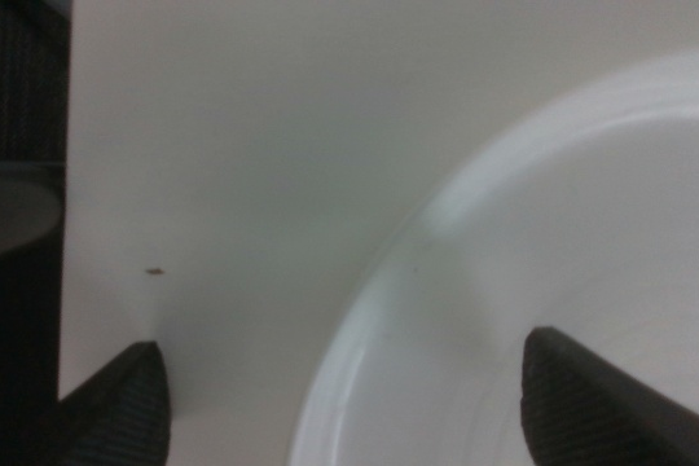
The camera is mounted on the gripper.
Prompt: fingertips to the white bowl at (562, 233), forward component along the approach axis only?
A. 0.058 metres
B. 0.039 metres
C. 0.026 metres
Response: C

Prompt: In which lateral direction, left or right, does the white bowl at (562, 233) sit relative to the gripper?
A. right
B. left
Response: A

